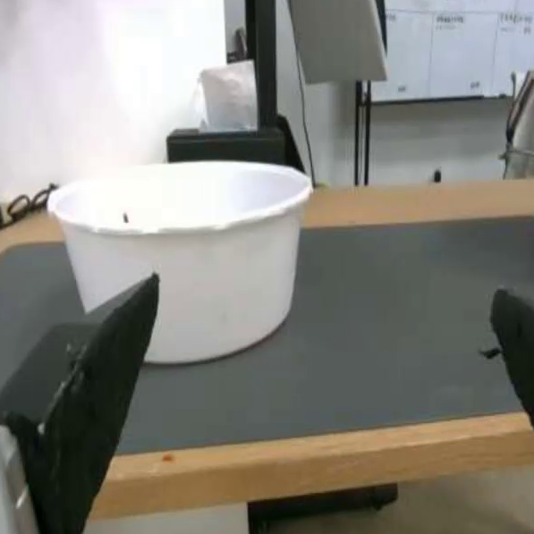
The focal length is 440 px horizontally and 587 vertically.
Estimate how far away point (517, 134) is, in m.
2.170
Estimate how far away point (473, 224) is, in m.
0.654
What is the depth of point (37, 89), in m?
0.803
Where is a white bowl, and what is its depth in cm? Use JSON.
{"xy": [184, 253], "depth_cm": 30.9}
